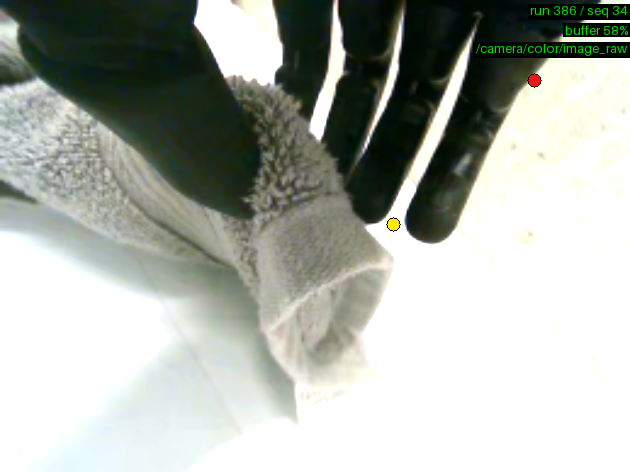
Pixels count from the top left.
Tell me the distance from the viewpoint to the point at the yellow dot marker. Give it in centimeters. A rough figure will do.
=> The camera is 49cm from the point at the yellow dot marker.
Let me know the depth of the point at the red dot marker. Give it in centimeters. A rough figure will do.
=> 56cm or so.
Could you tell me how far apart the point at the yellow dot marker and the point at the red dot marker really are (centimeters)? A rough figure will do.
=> They're about 31cm apart.
